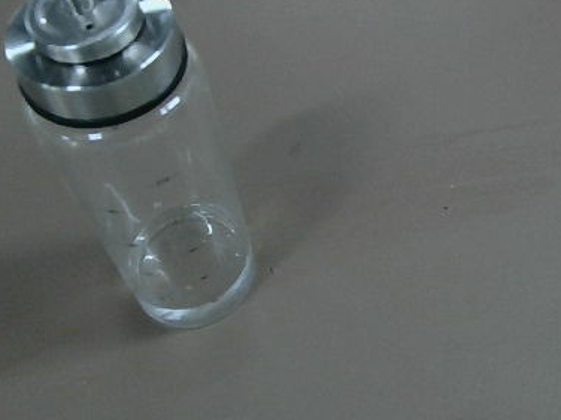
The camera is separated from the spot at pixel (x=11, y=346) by 34.2 cm.
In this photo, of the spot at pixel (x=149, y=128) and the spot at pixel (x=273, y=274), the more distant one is the spot at pixel (x=273, y=274).
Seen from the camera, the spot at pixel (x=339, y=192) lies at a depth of 36.5 cm.
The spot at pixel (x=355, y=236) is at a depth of 35.0 cm.
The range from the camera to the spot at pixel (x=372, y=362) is 31.7 cm.
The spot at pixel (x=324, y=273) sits 34.2 cm from the camera.
